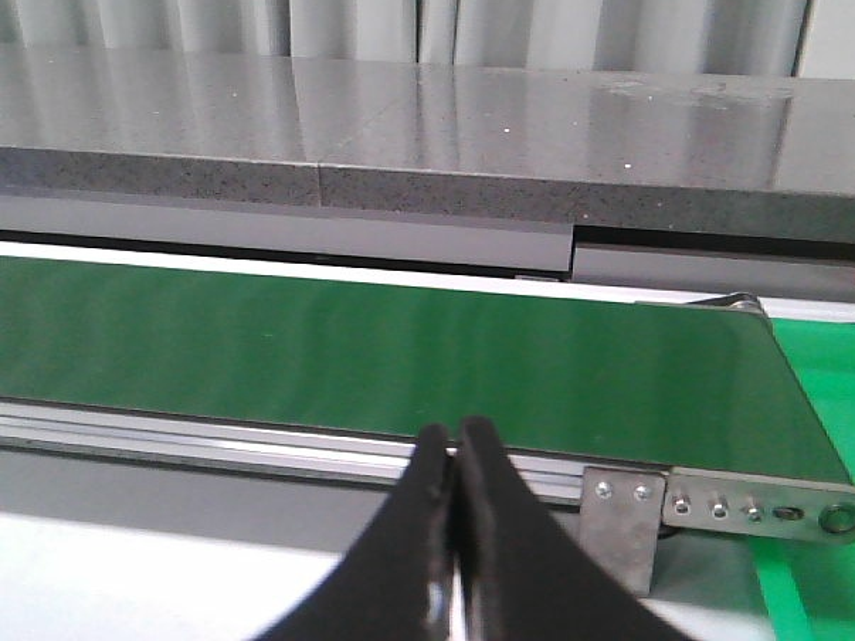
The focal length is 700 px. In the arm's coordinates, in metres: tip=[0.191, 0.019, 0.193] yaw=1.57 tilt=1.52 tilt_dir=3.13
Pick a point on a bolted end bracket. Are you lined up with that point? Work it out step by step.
Bolted end bracket: pixel (767, 505)
Going straight down, the gripper lands: below the image
Error right in the image ≈ 0.130 m
Error up in the image ≈ 0.133 m
Image right, in the arm's axes = (cos(yaw), sin(yaw)) = (cos(1.57), sin(1.57)) = (0.001, 1.000)
Image up, in the arm's axes = (-sin(yaw), cos(yaw)) = (-1.000, 0.001)
Move = error right · image right + error up · image up = 0.130 · (0.001, 1.000) + 0.133 · (-1.000, 0.001) = (-0.133, 0.130) m
Target = tip + move = (0.191, 0.019) + (-0.133, 0.130) = (0.058, 0.149) m
Length of the move = √((-0.133)² + 0.130²) = 0.186 m
Lined up (within 0.02 m)? 0.186 ≥ 0.02, so no
